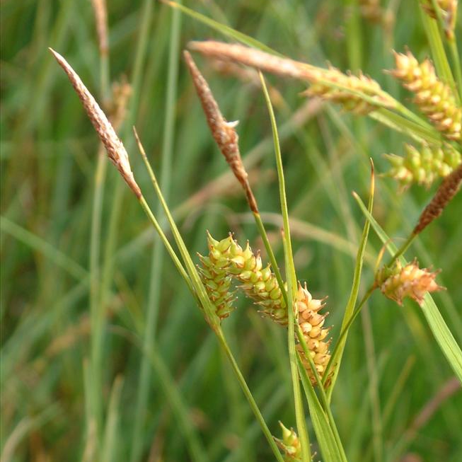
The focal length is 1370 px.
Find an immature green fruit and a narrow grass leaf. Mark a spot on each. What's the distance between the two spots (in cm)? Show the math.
Immature green fruit: pixel (313, 332), depth: about 17.9 cm
Narrow grass leaf: pixel (447, 344), depth: about 18.9 cm
Offset in the image plane: about 1.9 cm
Depth offset = 18.9 - 17.9 = 1.0 cm
Straight-line distance = sqrt(offset in the image plane^2 + depth offset^2) = sqrt(1.9^2 + 1.0^2) = 2.1 cm
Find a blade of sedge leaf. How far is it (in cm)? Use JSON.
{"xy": [290, 341], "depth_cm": 17.2}
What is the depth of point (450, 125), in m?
0.174
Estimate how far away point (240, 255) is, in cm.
17.1
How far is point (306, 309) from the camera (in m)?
0.178
